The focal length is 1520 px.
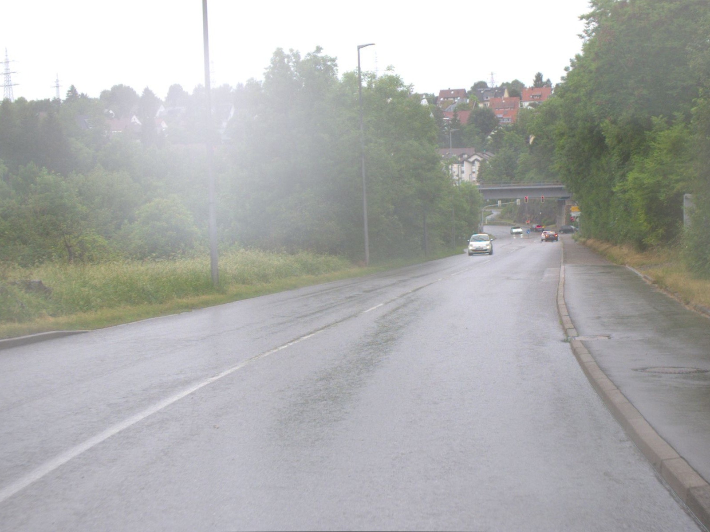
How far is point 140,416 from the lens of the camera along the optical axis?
12.7 meters

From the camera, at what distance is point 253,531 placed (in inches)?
311

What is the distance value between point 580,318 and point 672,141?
34.8m

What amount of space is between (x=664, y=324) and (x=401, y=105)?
2189 inches

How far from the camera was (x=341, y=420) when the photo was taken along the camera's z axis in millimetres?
12485

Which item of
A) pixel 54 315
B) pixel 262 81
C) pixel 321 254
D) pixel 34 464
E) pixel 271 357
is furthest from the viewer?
pixel 262 81

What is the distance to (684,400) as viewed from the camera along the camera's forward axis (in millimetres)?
12586

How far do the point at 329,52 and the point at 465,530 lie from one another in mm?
61064

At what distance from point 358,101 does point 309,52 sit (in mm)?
3432

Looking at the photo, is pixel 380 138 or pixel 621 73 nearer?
pixel 621 73

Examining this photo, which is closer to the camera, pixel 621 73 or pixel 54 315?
pixel 54 315

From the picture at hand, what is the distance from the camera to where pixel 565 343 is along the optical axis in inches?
806

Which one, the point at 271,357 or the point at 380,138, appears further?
the point at 380,138

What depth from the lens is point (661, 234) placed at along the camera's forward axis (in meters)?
57.9

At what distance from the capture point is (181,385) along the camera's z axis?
14839mm

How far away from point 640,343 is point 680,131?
35.6 m

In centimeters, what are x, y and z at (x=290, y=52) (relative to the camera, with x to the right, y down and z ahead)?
(-290, -953, 6819)

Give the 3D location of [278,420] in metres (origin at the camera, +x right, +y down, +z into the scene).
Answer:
(-0.63, 1.25, 12.36)

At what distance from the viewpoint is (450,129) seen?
260ft

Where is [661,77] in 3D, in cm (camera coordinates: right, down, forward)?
(1166, -713, 5786)

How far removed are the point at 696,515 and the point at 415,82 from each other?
7184cm

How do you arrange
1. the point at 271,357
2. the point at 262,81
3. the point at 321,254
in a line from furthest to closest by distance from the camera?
the point at 262,81
the point at 321,254
the point at 271,357

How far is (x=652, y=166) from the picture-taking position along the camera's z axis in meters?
54.8
